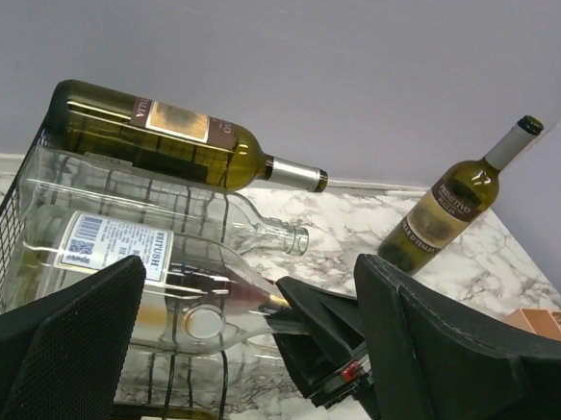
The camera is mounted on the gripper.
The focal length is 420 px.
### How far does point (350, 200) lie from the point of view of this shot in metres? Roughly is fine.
0.76

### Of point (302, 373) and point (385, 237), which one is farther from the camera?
point (385, 237)

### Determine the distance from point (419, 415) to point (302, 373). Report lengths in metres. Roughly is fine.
0.26

